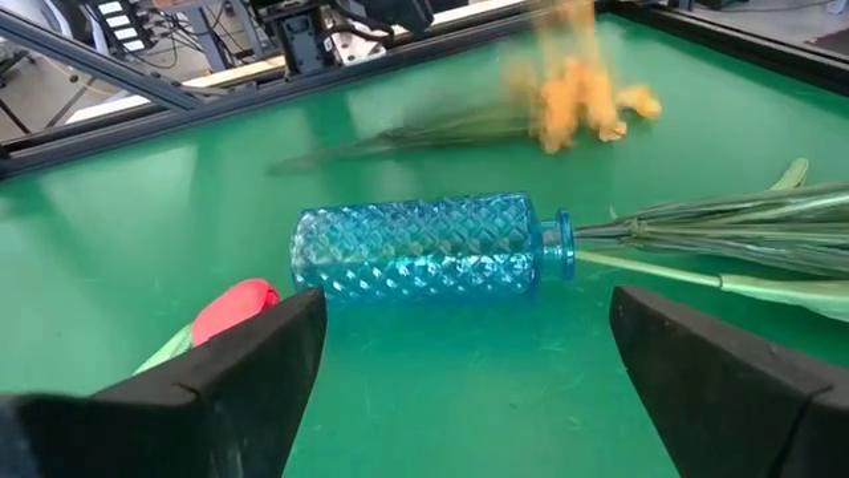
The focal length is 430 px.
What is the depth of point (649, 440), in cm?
16.4
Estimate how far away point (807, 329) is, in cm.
18.5
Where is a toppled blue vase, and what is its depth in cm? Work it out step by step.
Pixel: (425, 248)
Opposite edges: (291, 258), (540, 243)
Size in pixels = sqrt((540 - 291)^2 + (258 - 243)^2) = 249 px
Real size ≈ 12.2 cm
Distance = focal length * real size / size in pixels = 430 * 12.2 / 249 = 21.1 cm
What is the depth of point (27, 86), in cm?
356.5
